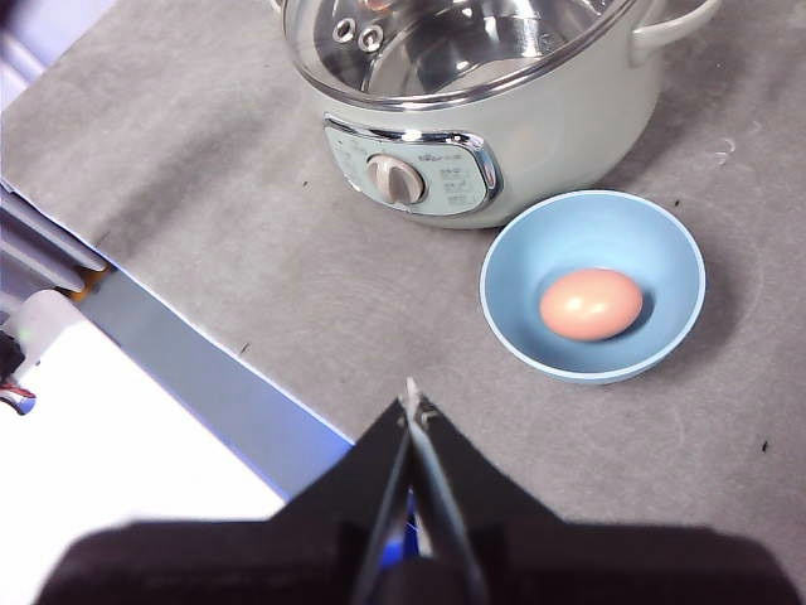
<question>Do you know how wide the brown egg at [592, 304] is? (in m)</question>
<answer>0.058</answer>
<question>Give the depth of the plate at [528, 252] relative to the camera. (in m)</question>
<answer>0.367</answer>
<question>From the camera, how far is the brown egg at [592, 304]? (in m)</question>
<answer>0.332</answer>
